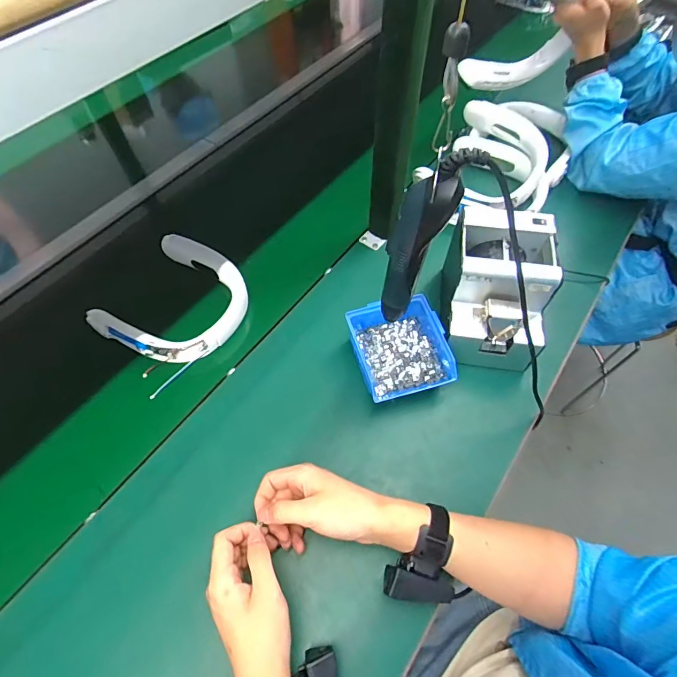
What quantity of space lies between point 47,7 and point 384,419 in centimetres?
51.7

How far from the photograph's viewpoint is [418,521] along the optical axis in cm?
43.2

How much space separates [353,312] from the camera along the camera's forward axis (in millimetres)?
588

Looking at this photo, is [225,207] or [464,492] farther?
[225,207]

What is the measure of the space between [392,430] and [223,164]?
125.5cm

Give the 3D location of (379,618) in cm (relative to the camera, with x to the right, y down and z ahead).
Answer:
(4.6, 31.3, 45.6)

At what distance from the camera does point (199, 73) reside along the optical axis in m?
1.810

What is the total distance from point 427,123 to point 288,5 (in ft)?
3.489

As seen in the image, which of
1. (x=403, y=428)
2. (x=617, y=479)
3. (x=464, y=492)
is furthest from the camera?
(x=617, y=479)

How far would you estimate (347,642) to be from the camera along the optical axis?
446mm

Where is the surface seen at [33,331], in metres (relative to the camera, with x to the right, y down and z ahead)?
(-0.909, -0.020, 1.218)

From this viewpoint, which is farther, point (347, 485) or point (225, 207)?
point (225, 207)

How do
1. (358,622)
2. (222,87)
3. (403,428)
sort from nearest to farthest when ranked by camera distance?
(358,622) → (403,428) → (222,87)

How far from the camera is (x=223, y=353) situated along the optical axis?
0.667 meters

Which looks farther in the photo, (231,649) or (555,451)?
(555,451)

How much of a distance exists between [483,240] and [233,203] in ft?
3.859

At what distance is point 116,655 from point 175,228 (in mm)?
1326

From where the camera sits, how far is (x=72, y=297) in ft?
4.317

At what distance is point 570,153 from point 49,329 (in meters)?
1.469

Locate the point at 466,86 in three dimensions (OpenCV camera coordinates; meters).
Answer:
(0.255, -0.502, 0.812)

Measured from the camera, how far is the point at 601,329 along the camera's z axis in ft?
3.425

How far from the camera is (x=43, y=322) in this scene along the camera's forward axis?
1.246 metres

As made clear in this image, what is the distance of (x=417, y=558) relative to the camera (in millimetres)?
430
